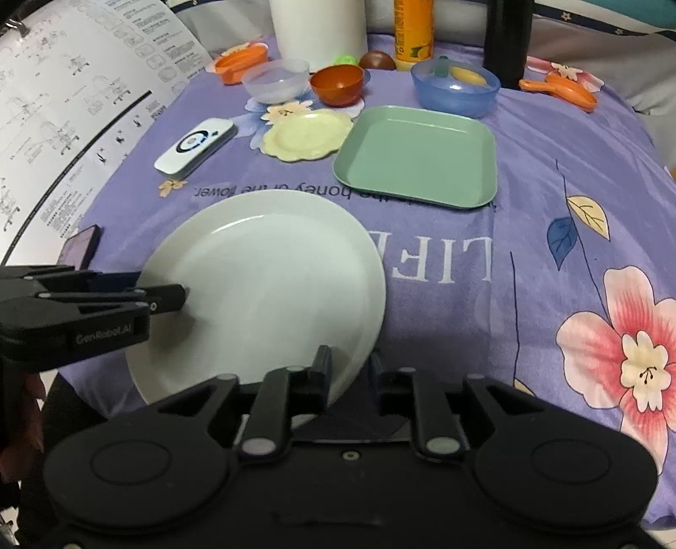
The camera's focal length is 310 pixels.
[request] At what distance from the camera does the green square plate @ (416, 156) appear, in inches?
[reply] I'd say 10.8 inches.
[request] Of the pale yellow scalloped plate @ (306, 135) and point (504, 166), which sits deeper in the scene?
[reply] The pale yellow scalloped plate @ (306, 135) is farther.
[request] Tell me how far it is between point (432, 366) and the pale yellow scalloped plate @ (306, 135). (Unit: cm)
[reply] About 25.9 centimeters, straight-line.
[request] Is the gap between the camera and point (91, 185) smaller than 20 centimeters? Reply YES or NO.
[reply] NO.
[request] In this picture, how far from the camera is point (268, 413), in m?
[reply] About 0.067 meters from the camera.
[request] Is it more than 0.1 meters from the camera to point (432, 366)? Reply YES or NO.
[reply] YES.
